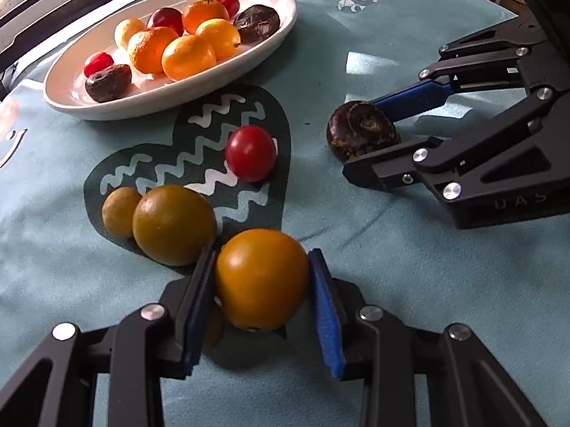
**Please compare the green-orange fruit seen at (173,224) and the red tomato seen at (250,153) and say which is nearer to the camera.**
the green-orange fruit

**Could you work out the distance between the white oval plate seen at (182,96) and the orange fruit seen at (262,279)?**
13.2 centimeters

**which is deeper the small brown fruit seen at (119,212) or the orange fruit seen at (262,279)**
the small brown fruit

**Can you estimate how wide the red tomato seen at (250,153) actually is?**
2.7 centimeters

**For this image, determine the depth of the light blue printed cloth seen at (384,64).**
21.0 centimeters

